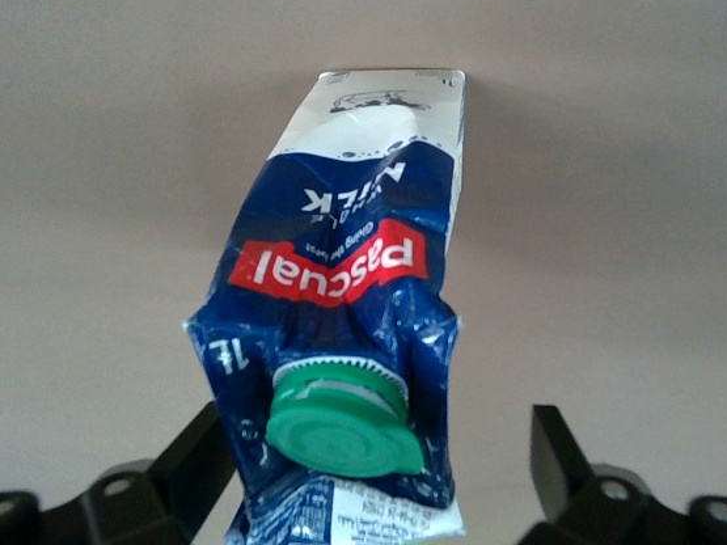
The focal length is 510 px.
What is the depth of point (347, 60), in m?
0.255
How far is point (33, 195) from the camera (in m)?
0.307
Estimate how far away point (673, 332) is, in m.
0.347
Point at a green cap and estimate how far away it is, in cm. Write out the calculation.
Position in the image: (338, 414)
Opposite edges: (269, 419), (406, 419)
Apparent size = 406 - 269 = 137 px
True size ≈ 2.8 cm
Distance from the camera = focal length × true size / apparent size = 510 × 2.8 / 137 = 10.4 cm
